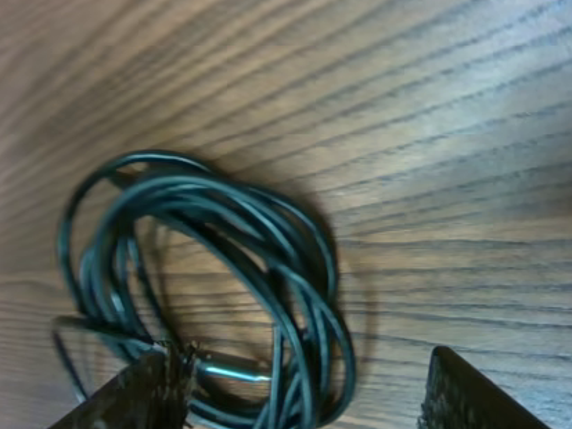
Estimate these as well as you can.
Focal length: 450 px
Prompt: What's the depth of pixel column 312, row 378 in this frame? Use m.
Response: approximately 0.166 m

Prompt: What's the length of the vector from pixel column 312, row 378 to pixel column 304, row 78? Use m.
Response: approximately 0.109 m

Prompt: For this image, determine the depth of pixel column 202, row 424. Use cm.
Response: approximately 20.9 cm

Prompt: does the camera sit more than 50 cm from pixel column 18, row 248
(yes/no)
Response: no

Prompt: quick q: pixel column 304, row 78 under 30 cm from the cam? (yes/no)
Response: yes

